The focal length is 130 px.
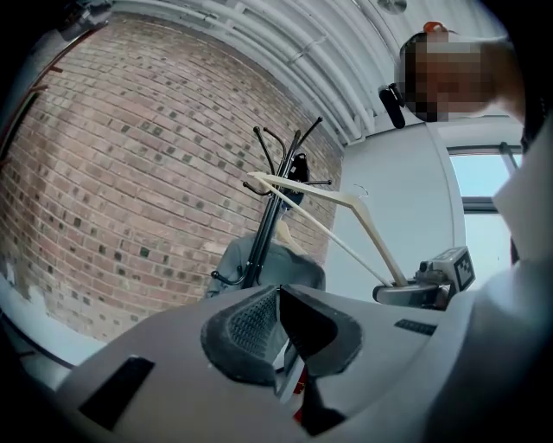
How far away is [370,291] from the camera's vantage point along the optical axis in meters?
0.86

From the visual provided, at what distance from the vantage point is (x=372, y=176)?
113.7cm

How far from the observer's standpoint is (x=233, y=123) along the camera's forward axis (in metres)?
0.64

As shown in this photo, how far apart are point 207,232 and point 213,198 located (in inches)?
6.65

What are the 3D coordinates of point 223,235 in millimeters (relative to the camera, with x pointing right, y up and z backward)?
(-277, -76, -639)

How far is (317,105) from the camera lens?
103.0cm

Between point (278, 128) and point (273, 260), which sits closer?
point (273, 260)

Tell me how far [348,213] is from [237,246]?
1134 millimetres

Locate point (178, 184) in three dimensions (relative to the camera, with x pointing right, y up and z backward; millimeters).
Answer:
(-451, 166, -502)

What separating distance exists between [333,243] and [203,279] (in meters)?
1.14

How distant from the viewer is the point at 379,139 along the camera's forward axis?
3.785 feet

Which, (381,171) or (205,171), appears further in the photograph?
(381,171)

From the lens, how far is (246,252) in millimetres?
544

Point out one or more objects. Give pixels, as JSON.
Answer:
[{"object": "hanger", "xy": [346, 234]}, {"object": "rack", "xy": [276, 186]}]

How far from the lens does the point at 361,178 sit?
48.14 inches

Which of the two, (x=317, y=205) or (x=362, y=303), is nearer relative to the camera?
(x=362, y=303)

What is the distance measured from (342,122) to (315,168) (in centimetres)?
62.6

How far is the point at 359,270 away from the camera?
981 mm
